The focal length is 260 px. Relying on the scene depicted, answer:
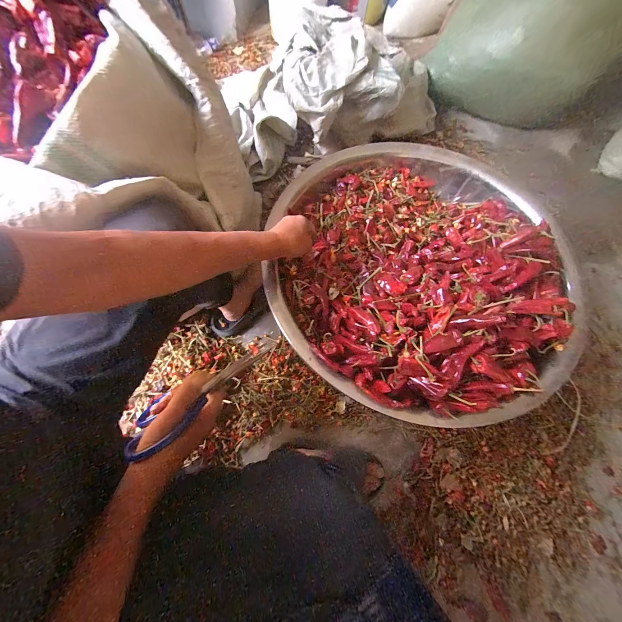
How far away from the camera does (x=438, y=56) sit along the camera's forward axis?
112.3 cm

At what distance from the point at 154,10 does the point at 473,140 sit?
124.9 centimetres

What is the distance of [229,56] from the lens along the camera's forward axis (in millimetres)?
1276

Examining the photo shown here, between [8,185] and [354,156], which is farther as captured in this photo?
[354,156]

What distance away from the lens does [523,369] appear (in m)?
0.443

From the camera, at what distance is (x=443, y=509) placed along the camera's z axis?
25.29 inches

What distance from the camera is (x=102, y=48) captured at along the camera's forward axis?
355 mm

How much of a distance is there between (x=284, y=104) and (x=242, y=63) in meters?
0.482

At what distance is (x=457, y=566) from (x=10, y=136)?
1140mm

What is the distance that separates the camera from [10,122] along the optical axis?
335 millimetres

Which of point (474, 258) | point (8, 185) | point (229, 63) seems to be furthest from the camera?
point (229, 63)

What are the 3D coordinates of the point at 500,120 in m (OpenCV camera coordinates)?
(0.829, -0.833, 1.145)

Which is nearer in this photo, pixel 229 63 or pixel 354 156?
pixel 354 156

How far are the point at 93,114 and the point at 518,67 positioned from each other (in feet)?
4.642

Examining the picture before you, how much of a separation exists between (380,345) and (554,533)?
660mm

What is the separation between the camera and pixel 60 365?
0.346 meters

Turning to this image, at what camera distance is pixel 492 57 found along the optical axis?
3.308ft

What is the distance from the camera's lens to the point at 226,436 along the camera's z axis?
68.8 centimetres

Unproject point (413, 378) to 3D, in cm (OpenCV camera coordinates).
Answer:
(16.3, 10.7, 41.6)

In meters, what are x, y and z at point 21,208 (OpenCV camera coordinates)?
(-0.347, -0.123, 0.315)

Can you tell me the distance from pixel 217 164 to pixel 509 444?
0.911 m

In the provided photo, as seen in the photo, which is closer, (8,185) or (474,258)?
(8,185)

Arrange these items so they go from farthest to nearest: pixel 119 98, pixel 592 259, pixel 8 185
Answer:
pixel 592 259, pixel 119 98, pixel 8 185
